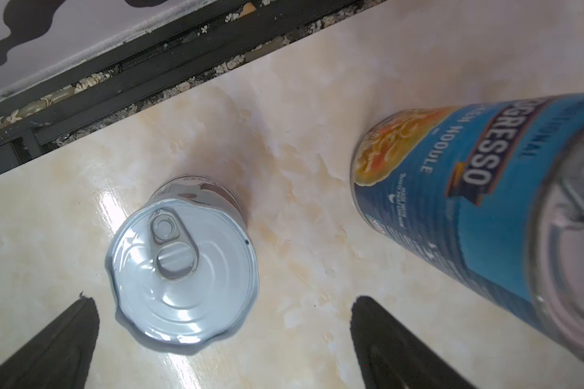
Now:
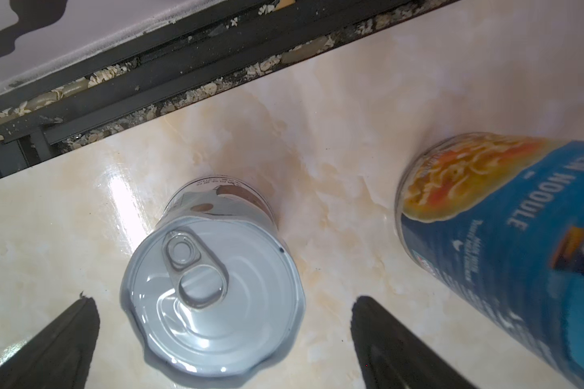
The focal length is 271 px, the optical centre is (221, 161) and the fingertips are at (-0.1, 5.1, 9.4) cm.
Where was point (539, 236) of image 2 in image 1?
[439, 175]
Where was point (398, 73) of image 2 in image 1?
[342, 63]
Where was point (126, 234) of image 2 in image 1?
[112, 220]
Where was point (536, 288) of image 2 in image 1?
[439, 215]
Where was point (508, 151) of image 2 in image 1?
[426, 117]
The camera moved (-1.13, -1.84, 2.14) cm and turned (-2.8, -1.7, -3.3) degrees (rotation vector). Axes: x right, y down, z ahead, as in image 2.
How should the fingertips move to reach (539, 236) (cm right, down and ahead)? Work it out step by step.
Match in image 1: (439, 175)
Lens distortion: small
Without the rotation = (439, 175) rotated by (2.8, 1.7, 3.3) degrees = (451, 175)
Parallax in x = 451 - 539 = -88 px
Pixels from centre = 451 - 221 = 230 px
Depth = (focal length * move right - pixels from centre * move ahead) / parallax = (271 * (-1.13) - 230 * 2.14) / (-88) = (-306.23 - 492.2) / (-88) = -798.43 / (-88) = 9.1 cm
Right of the camera = (x - centre x) * depth / focal length = (539 - 221) * 9.1 / 271 = 10.7 cm
Down from the camera = (y - centre y) * depth / focal length = (236 - 161) * 9.1 / 271 = 2.5 cm
From the fingertips = (right, down, depth) - fingertips = (10.7, 2.5, 9.1) - (-0.1, 5.1, 9.4) = (10.8, -2.6, -0.3) cm
If I closed now, would that point be between the fingertips? no
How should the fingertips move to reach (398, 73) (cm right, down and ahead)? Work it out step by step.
Match in image 1: (342, 63)
Lens distortion: small
Without the rotation = (342, 63) rotated by (2.8, 1.7, 3.3) degrees = (360, 54)
Parallax in x = 360 - 398 = -38 px
Pixels from centre = 360 - 221 = 139 px
Depth = (focal length * move right - pixels from centre * move ahead) / parallax = (271 * (-1.13) - 139 * 2.14) / (-38) = (-306.23 - 297.46) / (-38) = -603.69 / (-38) = 15.9 cm
Right of the camera: about 10.4 cm
Down from the camera: about -4.8 cm
From the fingertips = (right, down, depth) - fingertips = (10.4, -4.8, 15.9) - (-0.1, 5.1, 9.4) = (10.5, -9.9, 6.5) cm
If I closed now, would that point be between the fingertips? no
